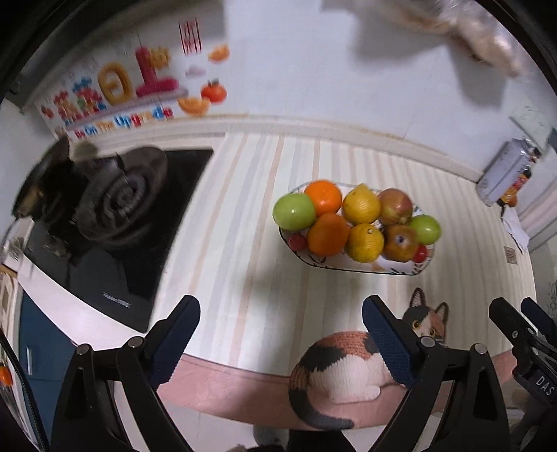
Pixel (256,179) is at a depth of 408 millimeters.
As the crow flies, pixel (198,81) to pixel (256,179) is 270 millimeters.
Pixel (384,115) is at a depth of 378 millimeters.
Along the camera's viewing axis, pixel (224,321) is 288 millimeters out.
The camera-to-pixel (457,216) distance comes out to 374 millimeters.
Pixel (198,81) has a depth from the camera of 356 millimeters.
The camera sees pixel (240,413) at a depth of 224 millimeters.
